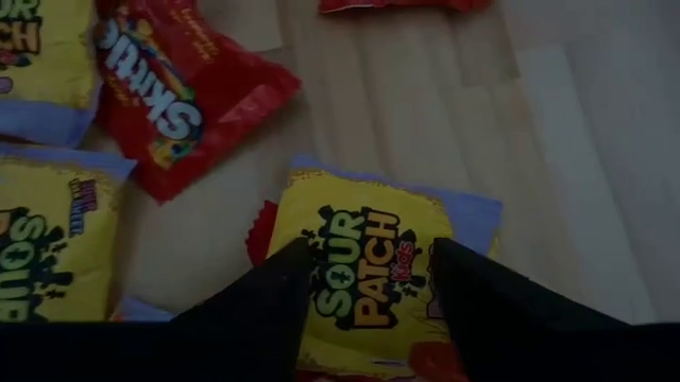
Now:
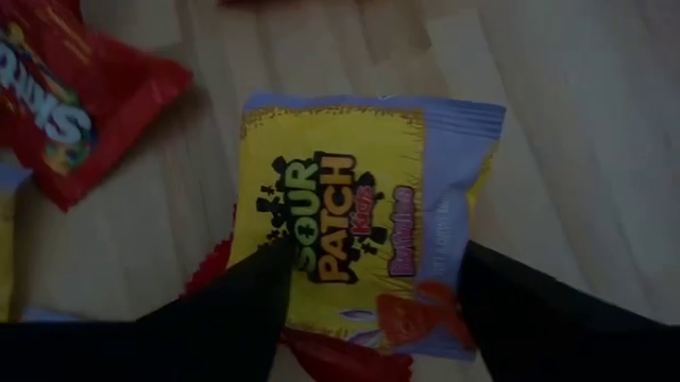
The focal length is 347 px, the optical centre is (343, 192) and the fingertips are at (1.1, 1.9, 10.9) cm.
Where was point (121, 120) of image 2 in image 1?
[228, 121]
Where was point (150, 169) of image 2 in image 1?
[245, 169]
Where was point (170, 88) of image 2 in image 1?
[279, 94]
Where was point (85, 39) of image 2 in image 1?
[213, 42]
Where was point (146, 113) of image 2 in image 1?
[253, 116]
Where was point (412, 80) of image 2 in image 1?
[500, 107]
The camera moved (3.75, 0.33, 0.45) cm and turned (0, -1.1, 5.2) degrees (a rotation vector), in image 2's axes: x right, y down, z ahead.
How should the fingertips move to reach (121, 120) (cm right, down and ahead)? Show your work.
In image 1: (228, 121)
Lens distortion: small
Without the rotation = (228, 121) rotated by (0, 1.1, -5.2) degrees = (229, 132)
Disparity in x = 229 - 121 = 108 px
Pixels from centre = 229 - 343 = -114 px
Depth = (focal length * move right - pixels from centre * move ahead) / disparity = (347 * 3.75 - (-114) * 0.45) / 108 = (1301.25 - (-51.3)) / 108 = 1352.55 / 108 = 12.5 cm
Right of the camera = (x - centre x) * depth / focal length = (121 - 343) * 12.5 / 347 = -8.0 cm
Down from the camera = (y - centre y) * depth / focal length = (120 - 192) * 12.5 / 347 = -2.6 cm
Offset = (right, down, depth) - fingertips = (-8.0, -2.6, 12.5) - (1.1, 1.9, 10.9) = (-9.1, -4.5, 1.6) cm
Would the fingertips close on that exact spot? no
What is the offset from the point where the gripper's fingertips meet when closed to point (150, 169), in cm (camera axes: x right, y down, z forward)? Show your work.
In image 1: (245, 169)
Lens distortion: small
Without the rotation = (245, 169) rotated by (0, 1.1, -5.2) degrees = (250, 178)
Disparity in x = 250 - 150 = 100 px
Pixels from centre = 250 - 343 = -93 px
Depth = (focal length * move right - pixels from centre * move ahead) / disparity = (347 * 3.75 - (-93) * 0.45) / 100 = (1301.25 - (-41.85)) / 100 = 1343.1 / 100 = 13.4 cm
Right of the camera = (x - centre x) * depth / focal length = (150 - 343) * 13.4 / 347 = -7.5 cm
Down from the camera = (y - centre y) * depth / focal length = (169 - 192) * 13.4 / 347 = -0.9 cm
Offset = (right, down, depth) - fingertips = (-7.5, -0.9, 13.4) - (1.1, 1.9, 10.9) = (-8.6, -2.8, 2.5) cm
Would the fingertips close on that exact spot? no
